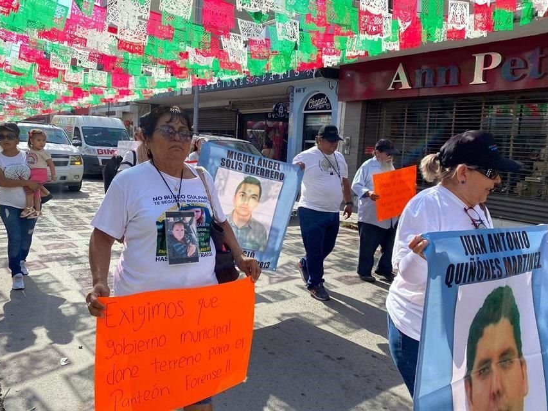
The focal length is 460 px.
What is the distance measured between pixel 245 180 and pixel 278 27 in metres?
2.67

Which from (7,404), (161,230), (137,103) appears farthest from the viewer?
(137,103)

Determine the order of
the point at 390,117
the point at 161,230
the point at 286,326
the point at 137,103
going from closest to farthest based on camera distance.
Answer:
the point at 161,230, the point at 286,326, the point at 390,117, the point at 137,103

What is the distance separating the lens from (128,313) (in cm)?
206

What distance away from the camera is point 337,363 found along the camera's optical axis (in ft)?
12.3

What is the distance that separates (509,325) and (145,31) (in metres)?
5.94

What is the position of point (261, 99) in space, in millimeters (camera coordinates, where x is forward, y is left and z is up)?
(19040, 506, 4369)

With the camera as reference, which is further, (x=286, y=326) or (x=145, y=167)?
(x=286, y=326)

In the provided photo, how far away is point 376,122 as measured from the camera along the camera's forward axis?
13.3m

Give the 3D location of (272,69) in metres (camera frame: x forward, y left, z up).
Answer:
(8.53, 0.04, 2.50)

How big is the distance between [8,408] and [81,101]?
1456 cm

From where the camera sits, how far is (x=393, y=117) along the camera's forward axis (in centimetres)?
1291

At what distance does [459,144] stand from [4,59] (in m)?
9.19

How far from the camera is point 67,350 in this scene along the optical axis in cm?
372

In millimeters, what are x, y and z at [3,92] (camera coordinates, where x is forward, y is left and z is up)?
(14182, 8394, 3519)

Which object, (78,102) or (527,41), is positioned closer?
(527,41)

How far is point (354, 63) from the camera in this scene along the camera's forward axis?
13169mm

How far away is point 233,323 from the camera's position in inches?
96.1

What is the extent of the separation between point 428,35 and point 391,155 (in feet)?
5.68

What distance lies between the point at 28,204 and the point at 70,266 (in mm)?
1312

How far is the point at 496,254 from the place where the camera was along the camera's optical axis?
2056 mm

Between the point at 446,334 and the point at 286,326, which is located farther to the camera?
the point at 286,326

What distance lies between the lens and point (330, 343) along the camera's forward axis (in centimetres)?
411
